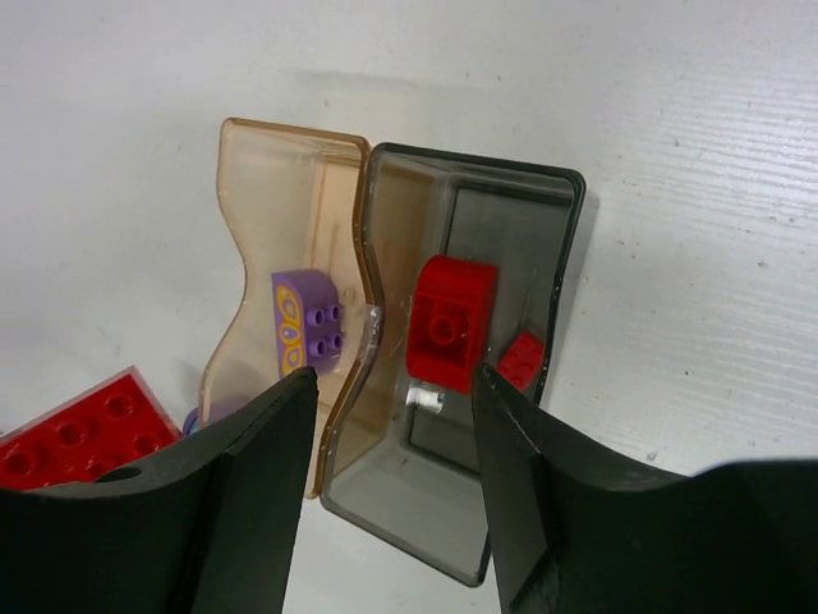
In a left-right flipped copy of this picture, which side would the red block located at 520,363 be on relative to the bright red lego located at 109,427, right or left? Left.
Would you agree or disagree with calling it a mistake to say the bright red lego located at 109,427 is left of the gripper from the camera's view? Disagree.
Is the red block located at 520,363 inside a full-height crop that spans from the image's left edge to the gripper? No.
